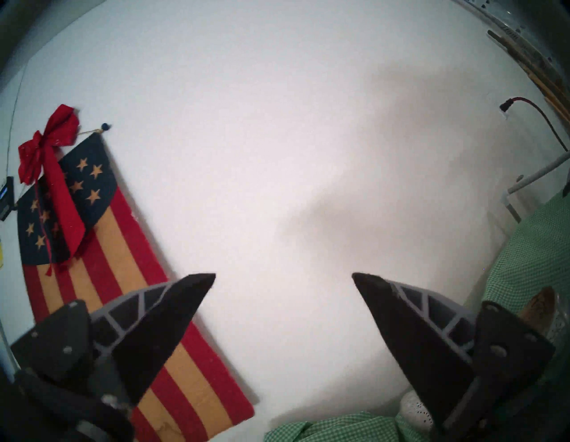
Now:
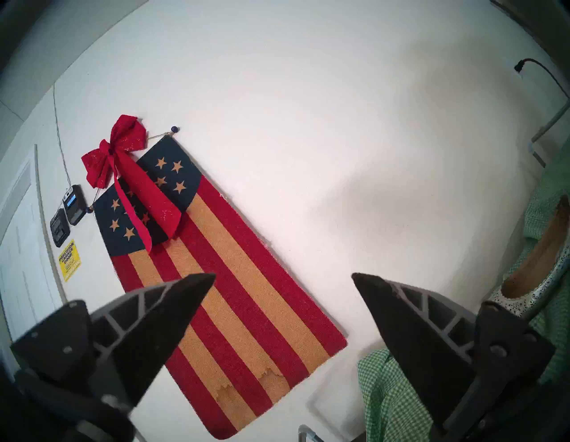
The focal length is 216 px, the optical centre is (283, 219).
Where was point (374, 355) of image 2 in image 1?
[285, 427]
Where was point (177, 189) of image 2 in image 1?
[91, 198]
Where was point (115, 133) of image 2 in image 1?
[50, 124]
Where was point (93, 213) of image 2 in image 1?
[16, 211]
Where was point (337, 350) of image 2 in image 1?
[241, 419]
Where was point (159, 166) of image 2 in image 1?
[80, 168]
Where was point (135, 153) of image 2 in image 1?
[62, 149]
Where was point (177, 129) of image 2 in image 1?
[108, 127]
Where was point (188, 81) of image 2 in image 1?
[134, 74]
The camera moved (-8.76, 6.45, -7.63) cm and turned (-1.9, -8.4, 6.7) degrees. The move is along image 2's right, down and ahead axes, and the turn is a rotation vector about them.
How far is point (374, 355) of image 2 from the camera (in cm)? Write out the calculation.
Same point in image 1: (285, 427)
Lens distortion: too large to triangulate
Depth ≈ 37.8 cm
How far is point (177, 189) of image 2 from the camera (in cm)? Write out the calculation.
Same point in image 1: (91, 198)
Lens distortion: too large to triangulate
Depth ≈ 55.2 cm
